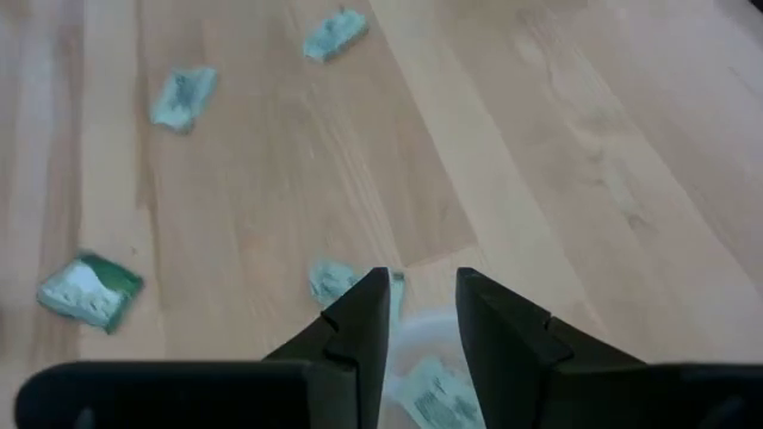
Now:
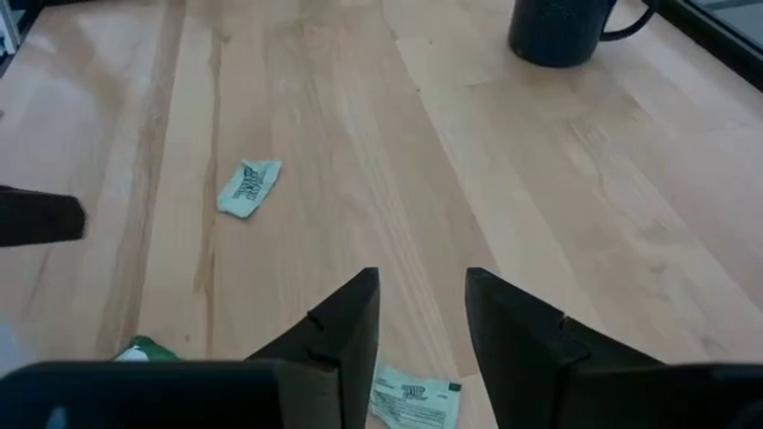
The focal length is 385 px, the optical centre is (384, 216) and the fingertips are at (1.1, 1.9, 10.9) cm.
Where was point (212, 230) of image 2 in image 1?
[148, 144]
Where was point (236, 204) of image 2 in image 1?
[171, 116]
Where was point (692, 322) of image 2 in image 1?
[622, 203]
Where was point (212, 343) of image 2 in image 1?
[160, 256]
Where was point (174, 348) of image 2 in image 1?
[121, 260]
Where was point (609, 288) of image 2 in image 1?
[550, 179]
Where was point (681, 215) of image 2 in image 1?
[622, 102]
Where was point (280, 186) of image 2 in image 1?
[217, 95]
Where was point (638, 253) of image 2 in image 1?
[580, 143]
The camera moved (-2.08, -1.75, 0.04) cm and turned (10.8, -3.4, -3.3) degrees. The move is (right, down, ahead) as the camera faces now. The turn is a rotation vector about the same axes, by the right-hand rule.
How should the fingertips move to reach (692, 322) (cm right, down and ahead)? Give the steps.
In image 1: (622, 203)
Lens distortion: small
Corrected for the turn = (622, 203) rotated by (-10.8, 3.4, 3.3) degrees = (657, 292)
Disparity in x = 657 - 692 = -35 px
Pixels from centre = 657 - 384 = 273 px
Depth = (focal length * move right - pixels from centre * move ahead) / disparity = (385 * (-2.08) - 273 * 0.04) / (-35) = (-800.8 - 10.92) / (-35) = -811.72 / (-35) = 23.2 cm
Right of the camera ≈ 18.8 cm
Down from the camera ≈ 6.4 cm
Offset = (right, down, depth) - fingertips = (18.8, 6.4, 23.2) - (1.1, 1.9, 10.9) = (17.7, 4.5, 12.3) cm
Between the fingers? no
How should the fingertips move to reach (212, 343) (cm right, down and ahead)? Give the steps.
In image 1: (160, 256)
Lens distortion: small
Corrected for the turn = (160, 256) rotated by (-10.8, 3.4, 3.3) degrees = (179, 317)
Disparity in x = 179 - 212 = -33 px
Pixels from centre = 179 - 384 = -205 px
Depth = (focal length * move right - pixels from centre * move ahead) / disparity = (385 * (-2.08) - (-205) * 0.04) / (-33) = (-800.8 - (-8.2)) / (-33) = -792.6 / (-33) = 24.0 cm
Right of the camera = (x - centre x) * depth / focal length = (212 - 384) * 24.0 / 385 = -10.7 cm
Down from the camera = (y - centre y) * depth / focal length = (343 - 216) * 24.0 / 385 = 7.9 cm
Offset = (right, down, depth) - fingertips = (-10.7, 7.9, 24.0) - (1.1, 1.9, 10.9) = (-11.8, 6.0, 13.1) cm
Between the fingers? no
